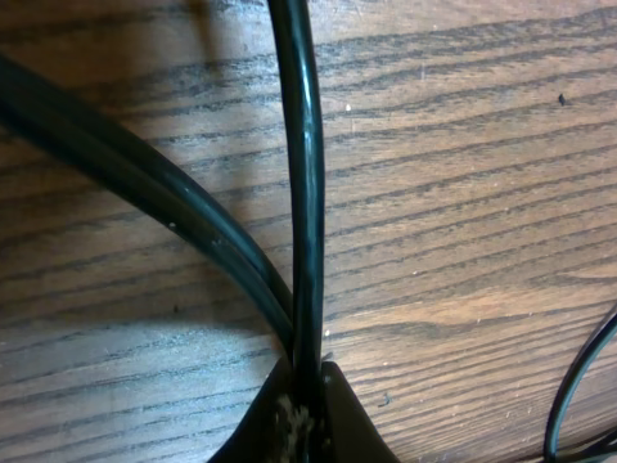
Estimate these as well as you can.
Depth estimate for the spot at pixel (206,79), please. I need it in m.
The spot at pixel (206,79) sits about 0.076 meters away.

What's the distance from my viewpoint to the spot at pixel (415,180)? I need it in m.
It's 0.102 meters away.

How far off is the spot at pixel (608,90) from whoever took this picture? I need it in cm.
The depth is 11.3 centimeters.

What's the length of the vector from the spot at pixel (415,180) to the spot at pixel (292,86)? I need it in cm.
It's about 4.3 centimeters.

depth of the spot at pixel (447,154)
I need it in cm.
About 10.2 centimeters.

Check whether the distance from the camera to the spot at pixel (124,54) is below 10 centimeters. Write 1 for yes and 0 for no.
1

